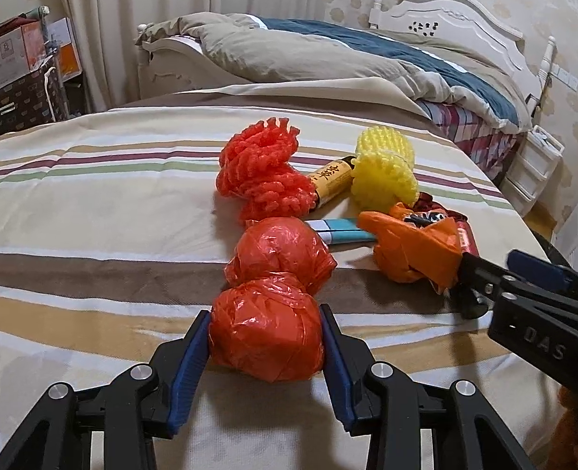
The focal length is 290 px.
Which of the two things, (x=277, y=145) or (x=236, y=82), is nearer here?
(x=277, y=145)

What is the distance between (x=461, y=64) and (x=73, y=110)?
7.693 ft

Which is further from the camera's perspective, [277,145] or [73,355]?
[277,145]

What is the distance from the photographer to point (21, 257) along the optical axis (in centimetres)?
13.5

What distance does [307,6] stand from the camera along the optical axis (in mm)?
1838

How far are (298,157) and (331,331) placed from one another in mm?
185

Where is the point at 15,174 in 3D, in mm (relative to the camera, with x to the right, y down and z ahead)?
(-277, -66, 194)

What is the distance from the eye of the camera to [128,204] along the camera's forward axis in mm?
184

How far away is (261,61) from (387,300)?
505 mm

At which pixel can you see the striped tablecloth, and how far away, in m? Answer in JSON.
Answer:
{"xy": [46, 229], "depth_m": 0.155}

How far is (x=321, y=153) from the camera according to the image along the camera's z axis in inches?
10.39

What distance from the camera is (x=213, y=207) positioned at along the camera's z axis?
0.630ft

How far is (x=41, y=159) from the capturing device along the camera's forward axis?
0.215 m

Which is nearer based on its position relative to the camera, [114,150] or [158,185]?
[158,185]

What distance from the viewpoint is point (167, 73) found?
3.384 ft

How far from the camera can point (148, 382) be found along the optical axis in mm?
66

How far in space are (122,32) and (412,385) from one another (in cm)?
197.7

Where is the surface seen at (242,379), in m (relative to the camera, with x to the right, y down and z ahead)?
(-0.020, 0.064, 0.117)
